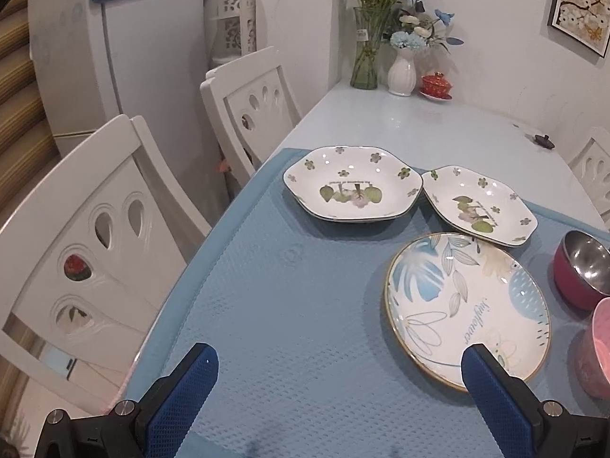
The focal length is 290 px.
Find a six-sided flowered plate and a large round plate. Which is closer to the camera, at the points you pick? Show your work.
Six-sided flowered plate: at (353, 184), depth ≈ 42.7 cm
Large round plate: at (466, 306), depth ≈ 29.9 cm
Depths: 29.9 < 42.7
Closer: large round plate
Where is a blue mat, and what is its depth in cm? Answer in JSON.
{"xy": [293, 315], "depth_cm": 28.7}
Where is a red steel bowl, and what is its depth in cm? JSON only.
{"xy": [587, 273], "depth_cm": 30.8}
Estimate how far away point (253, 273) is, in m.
0.318
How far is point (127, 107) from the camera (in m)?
0.614
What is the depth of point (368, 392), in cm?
24.1
